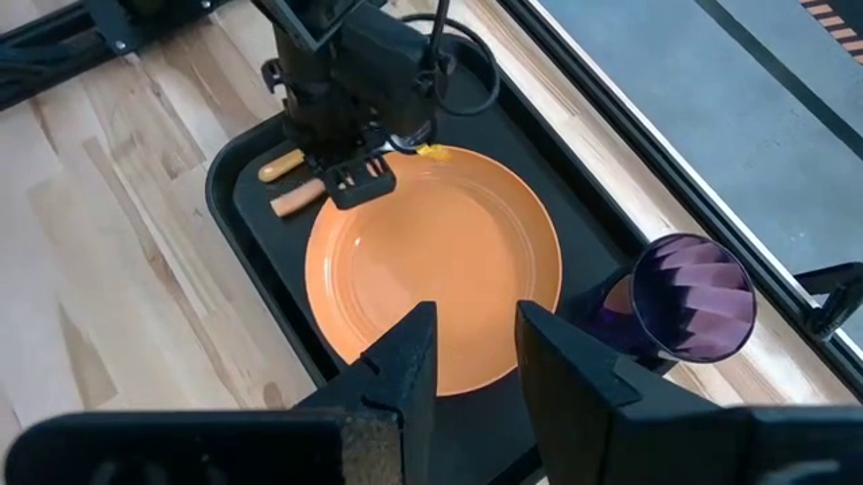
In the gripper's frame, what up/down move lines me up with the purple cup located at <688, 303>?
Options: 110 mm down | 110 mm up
110 mm down
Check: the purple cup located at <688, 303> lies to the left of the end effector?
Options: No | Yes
No
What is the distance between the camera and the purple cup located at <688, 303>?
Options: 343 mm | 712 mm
343 mm
